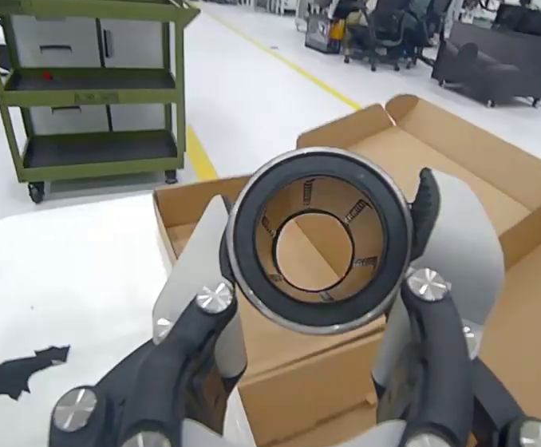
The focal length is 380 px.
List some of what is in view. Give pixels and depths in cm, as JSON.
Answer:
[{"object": "sleeve", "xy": [317, 316], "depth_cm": 10.6}]

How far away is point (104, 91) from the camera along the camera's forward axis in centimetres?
145.3

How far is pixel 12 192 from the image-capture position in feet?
5.39

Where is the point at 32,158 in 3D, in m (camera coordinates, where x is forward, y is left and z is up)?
(1.595, 0.969, 0.266)

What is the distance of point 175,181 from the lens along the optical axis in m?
1.75

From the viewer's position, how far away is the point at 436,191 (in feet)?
0.34

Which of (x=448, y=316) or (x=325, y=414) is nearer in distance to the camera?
(x=448, y=316)

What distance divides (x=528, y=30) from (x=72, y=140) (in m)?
3.49

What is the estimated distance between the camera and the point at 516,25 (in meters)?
2.83

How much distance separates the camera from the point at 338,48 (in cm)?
391.2

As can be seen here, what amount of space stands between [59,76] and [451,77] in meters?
3.10

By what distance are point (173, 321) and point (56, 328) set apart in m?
0.43

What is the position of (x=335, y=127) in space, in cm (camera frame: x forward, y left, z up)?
(60.8, -10.3, 15.8)

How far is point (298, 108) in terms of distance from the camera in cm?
262.4

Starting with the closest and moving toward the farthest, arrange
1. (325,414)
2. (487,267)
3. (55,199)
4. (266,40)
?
(487,267), (325,414), (55,199), (266,40)

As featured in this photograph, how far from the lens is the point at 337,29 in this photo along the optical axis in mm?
3714

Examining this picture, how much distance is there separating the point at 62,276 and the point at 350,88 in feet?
9.80

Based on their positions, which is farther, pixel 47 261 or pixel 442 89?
pixel 442 89
